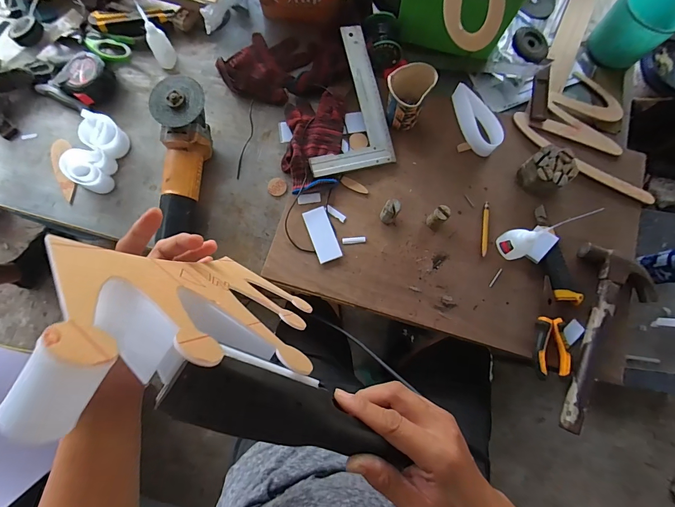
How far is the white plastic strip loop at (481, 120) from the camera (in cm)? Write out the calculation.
Edge pixels: (455, 88), (495, 149)
Physical span across the line of sight: about 13.0 cm
Span in pixels = sqrt((495 - 455)^2 + (149 - 88)^2) = 73 px
Focal length: about 340 px
Depth = focal length * physical span / span in pixels = 340 * 13.0 / 73 = 60.5 cm
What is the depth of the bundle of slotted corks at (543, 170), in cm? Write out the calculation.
Edge pixels: (525, 189), (571, 152)
Physical span across the line of sight: about 10.2 cm
Span in pixels = sqrt((571 - 525)^2 + (189 - 152)^2) = 59 px
Depth = focal length * physical span / span in pixels = 340 * 10.2 / 59 = 58.8 cm
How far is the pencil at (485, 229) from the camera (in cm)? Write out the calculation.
Edge pixels: (487, 202), (483, 257)
Physical span across the line of sight: about 9.4 cm
Span in pixels = sqrt((487 - 483)^2 + (257 - 202)^2) = 55 px
Depth = focal length * physical span / span in pixels = 340 * 9.4 / 55 = 58.1 cm
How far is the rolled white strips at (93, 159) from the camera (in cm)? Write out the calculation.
Edge pixels: (109, 117), (78, 185)
Physical span across the line of sight: about 12.8 cm
Span in pixels = sqrt((109 - 78)^2 + (185 - 117)^2) = 75 px
Depth = focal length * physical span / span in pixels = 340 * 12.8 / 75 = 58.0 cm
